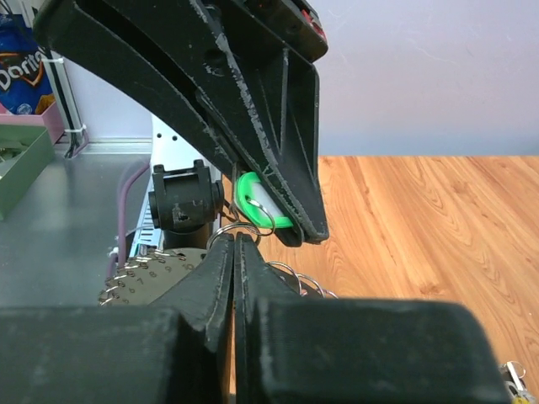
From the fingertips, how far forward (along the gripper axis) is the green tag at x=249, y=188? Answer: 0.6 centimeters
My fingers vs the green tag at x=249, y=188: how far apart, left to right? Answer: 1.1 centimeters to the right
